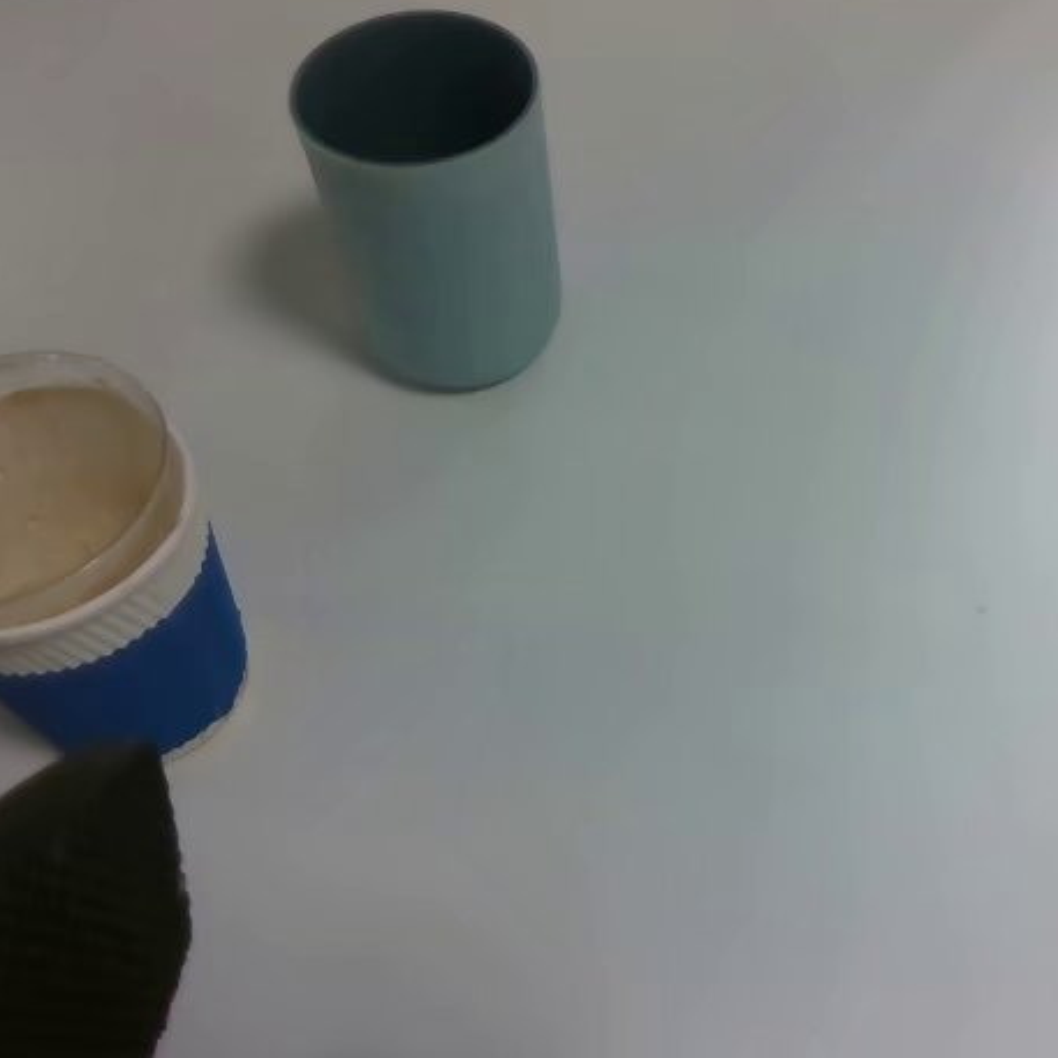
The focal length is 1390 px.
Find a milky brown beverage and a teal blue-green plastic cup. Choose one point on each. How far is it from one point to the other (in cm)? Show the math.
Milky brown beverage: at (63, 491), depth ≈ 32.7 cm
Teal blue-green plastic cup: at (434, 197), depth ≈ 37.8 cm
Gap across the image ≈ 11.0 cm
Depth gap = 37.8 − 32.7 = 5.1 cm
Total distance = √(gap across the image² + depth gap²) = √(11.0² + 5.1²) = 12.1 cm
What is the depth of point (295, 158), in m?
0.52
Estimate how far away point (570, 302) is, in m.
0.48
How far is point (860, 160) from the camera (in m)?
0.53
